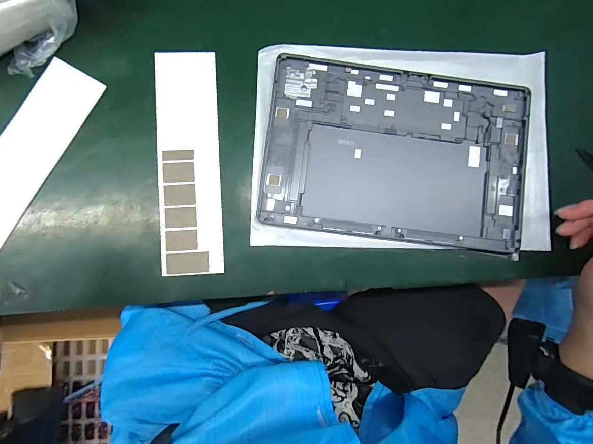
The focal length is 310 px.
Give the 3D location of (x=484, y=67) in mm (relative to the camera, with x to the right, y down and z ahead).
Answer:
(190, -156, 311)

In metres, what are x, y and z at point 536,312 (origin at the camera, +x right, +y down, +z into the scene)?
(0.484, 0.183, 0.621)

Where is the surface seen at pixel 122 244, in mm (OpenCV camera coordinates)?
(-165, 22, 293)

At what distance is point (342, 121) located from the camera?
0.304 metres

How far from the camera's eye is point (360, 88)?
0.308m

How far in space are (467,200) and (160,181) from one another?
300 millimetres

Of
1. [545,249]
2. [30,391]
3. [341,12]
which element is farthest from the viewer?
[341,12]

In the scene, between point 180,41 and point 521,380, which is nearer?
point 180,41

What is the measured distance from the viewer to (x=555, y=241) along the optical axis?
29.5cm

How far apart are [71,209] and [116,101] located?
0.372 feet

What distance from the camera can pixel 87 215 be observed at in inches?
11.61

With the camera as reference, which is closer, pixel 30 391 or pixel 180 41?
pixel 30 391

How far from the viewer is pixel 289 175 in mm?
299

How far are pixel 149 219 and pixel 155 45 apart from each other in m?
0.173

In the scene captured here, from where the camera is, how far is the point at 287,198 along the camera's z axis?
11.70 inches

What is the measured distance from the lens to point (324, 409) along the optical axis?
27.6 centimetres

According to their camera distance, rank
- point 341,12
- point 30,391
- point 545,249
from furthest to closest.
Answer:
1. point 341,12
2. point 545,249
3. point 30,391

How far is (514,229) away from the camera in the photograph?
0.987ft

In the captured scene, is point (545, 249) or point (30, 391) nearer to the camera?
point (30, 391)

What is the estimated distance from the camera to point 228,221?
29.7 cm

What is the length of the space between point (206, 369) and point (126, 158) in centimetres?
24.1

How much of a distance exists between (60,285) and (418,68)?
0.403m

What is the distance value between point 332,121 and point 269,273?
0.162 meters
